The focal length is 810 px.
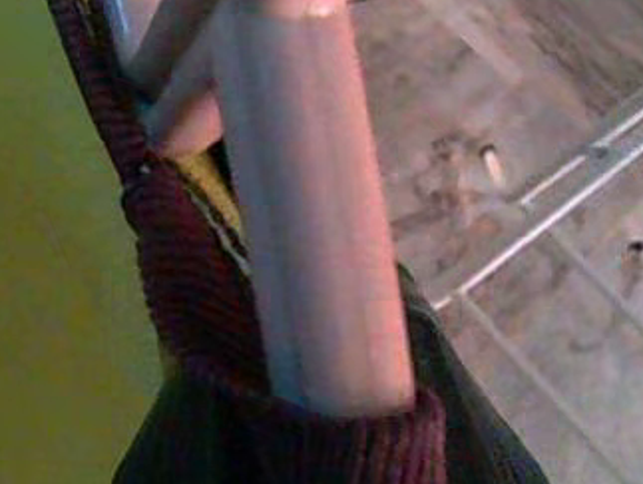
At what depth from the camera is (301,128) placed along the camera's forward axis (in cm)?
5.6

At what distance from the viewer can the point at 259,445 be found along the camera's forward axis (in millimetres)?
62

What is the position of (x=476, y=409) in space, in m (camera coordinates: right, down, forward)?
(0.013, 0.014, 0.068)

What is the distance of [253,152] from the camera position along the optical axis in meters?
0.06

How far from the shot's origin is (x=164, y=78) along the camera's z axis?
0.235 feet

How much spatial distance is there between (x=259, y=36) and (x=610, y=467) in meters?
1.09

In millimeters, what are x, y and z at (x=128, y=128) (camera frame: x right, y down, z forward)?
(-19, -11, 76)

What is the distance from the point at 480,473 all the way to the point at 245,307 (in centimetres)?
2.3

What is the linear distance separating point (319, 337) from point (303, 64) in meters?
0.02

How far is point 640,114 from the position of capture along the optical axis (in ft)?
2.76

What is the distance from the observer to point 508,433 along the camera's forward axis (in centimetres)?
7.1

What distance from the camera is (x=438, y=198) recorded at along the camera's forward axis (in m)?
1.27

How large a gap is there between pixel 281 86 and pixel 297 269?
0.51 inches

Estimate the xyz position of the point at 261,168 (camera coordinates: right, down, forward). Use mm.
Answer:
(-4, -5, 57)

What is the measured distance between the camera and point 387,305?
0.196 ft

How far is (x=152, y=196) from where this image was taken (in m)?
0.07

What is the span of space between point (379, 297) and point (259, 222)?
0.01 meters
